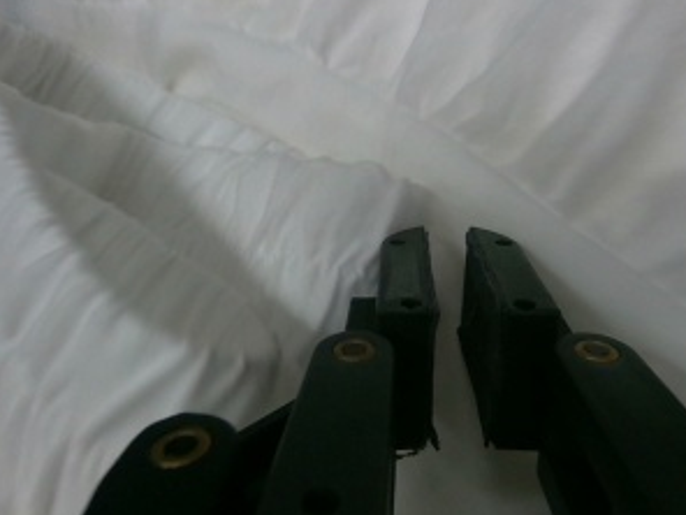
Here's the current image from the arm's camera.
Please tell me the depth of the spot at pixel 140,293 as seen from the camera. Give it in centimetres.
Looks like 14.1 centimetres.
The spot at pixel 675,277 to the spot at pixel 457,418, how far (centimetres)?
Close to 5.6 centimetres.
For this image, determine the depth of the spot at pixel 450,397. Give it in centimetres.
I'd estimate 9.8 centimetres.
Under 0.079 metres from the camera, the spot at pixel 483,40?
no
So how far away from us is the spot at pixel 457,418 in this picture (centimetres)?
Approximately 9.7 centimetres.
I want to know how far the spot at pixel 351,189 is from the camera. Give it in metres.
Roughly 0.140 metres from the viewpoint.
